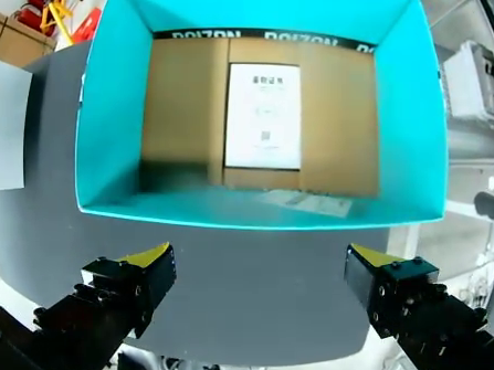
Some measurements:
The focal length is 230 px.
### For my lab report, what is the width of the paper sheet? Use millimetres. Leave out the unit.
111

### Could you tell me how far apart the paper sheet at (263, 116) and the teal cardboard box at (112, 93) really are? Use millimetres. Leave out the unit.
221

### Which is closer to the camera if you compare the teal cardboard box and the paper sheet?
teal cardboard box

